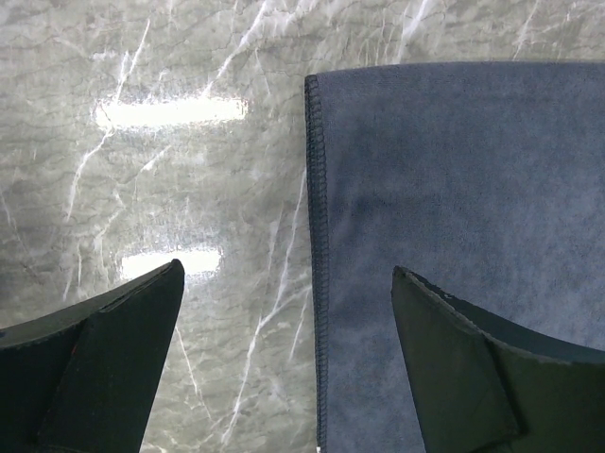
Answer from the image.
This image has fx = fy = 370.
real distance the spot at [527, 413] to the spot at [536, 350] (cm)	1.3
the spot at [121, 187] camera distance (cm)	23.3
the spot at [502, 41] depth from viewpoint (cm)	24.0
